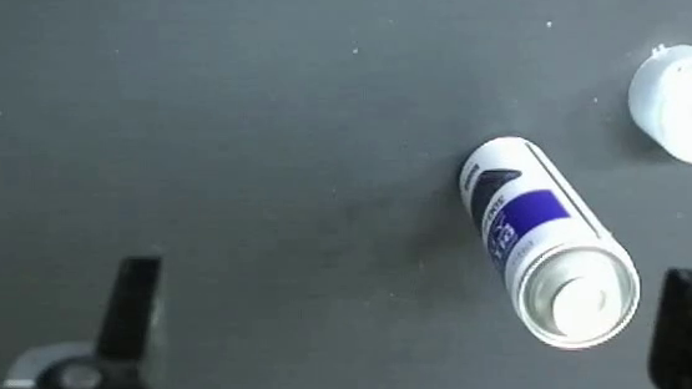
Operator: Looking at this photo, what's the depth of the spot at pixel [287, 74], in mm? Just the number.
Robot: 595
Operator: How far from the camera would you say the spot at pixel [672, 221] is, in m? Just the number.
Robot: 0.647
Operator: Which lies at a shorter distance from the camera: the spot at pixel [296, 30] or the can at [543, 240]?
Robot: can at [543, 240]
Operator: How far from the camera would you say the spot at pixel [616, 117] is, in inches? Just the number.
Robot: 24.3
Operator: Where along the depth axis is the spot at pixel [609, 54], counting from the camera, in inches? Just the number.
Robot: 23.7
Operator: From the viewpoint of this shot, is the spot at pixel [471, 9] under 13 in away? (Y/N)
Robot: N.
